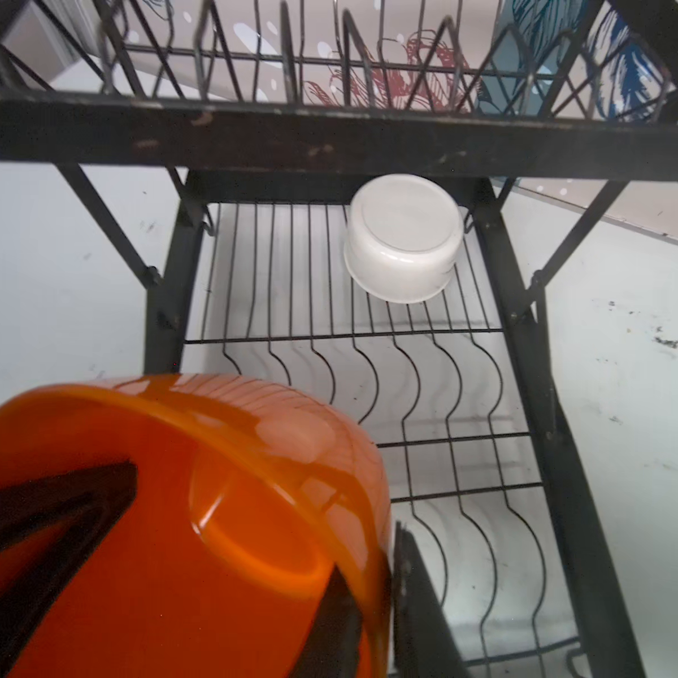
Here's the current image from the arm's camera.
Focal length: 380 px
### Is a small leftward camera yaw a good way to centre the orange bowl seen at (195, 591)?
yes

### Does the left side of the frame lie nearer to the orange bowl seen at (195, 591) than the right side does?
yes

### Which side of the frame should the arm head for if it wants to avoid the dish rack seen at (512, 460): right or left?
left

